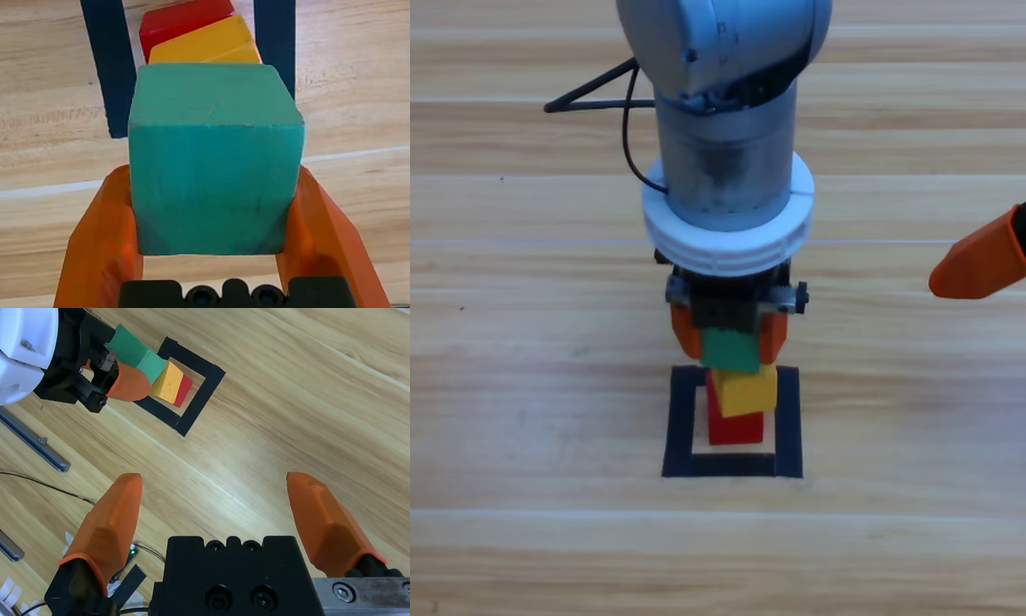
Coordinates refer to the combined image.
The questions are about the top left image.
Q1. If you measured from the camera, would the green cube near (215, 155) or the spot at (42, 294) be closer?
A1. green cube near (215, 155)

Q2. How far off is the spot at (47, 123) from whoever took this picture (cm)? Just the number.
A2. 23.8

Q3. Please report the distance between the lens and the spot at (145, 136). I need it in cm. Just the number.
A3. 9.8

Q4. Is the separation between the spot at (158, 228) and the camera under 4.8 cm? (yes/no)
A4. no

